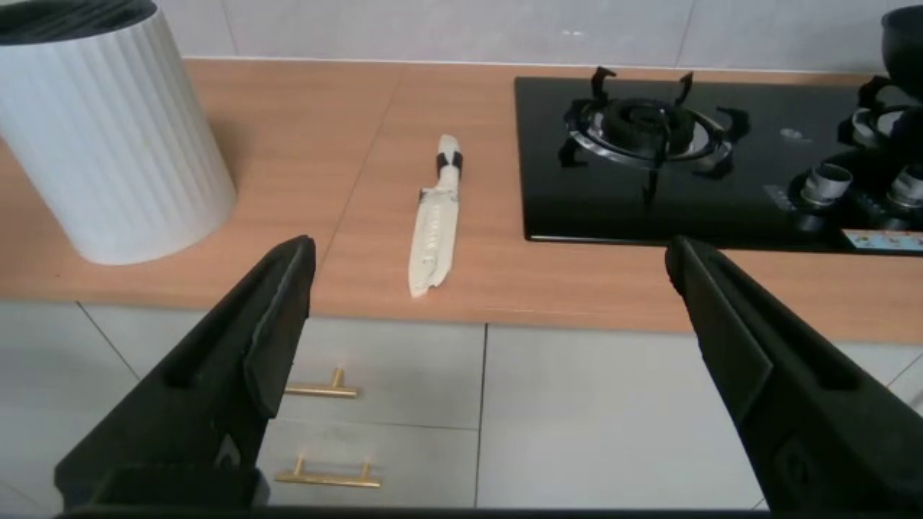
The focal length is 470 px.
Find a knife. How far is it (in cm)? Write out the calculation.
Pixel: (436, 224)
Opposite edges: (417, 214), (457, 219)
Size in the image = √((457 - 417)² + (219 - 214)²) = 40 px
Actual size ≈ 4.1 cm
Distance from the camera = focal length · actual size / size in the image = 470 · 4.1 / 40 = 48.2 cm
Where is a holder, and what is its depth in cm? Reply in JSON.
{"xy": [108, 137], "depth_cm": 36.2}
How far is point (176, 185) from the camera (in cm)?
42.2
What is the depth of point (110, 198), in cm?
38.4
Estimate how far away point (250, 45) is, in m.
0.85
